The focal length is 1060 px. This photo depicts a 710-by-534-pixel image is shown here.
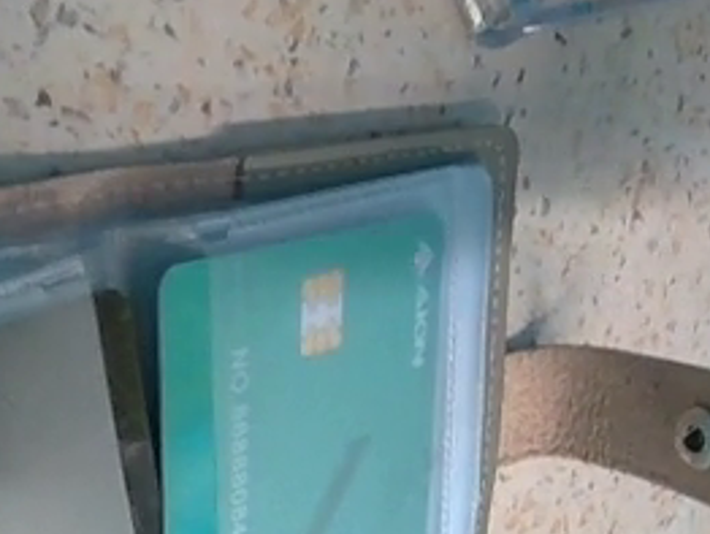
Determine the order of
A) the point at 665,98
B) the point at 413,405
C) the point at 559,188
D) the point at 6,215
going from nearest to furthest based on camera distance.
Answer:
the point at 6,215 < the point at 413,405 < the point at 559,188 < the point at 665,98

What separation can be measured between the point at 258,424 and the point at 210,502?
0.012m

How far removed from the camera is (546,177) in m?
0.195

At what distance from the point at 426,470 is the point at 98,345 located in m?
0.063

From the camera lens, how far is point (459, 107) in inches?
6.85

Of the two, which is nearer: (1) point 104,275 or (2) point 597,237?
(1) point 104,275

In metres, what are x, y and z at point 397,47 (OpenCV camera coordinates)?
(0.006, -0.032, 0.161)

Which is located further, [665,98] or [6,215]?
[665,98]

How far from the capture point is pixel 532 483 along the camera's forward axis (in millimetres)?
212

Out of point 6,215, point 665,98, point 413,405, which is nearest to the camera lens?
point 6,215

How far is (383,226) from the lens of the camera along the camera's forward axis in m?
0.148

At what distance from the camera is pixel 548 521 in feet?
0.718

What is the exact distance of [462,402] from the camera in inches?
6.67

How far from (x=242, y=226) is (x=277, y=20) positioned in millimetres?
30

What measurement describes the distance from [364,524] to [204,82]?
6.7 centimetres

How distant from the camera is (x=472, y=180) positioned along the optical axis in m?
0.164

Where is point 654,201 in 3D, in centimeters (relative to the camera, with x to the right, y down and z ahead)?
(5.8, -1.3, 22.5)

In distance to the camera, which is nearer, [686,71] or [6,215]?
[6,215]

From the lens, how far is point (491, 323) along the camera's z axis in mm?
175

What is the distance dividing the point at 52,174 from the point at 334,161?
0.047 meters

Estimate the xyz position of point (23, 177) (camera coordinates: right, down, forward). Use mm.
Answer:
(-38, -10, 117)

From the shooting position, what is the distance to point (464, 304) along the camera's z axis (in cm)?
16.5
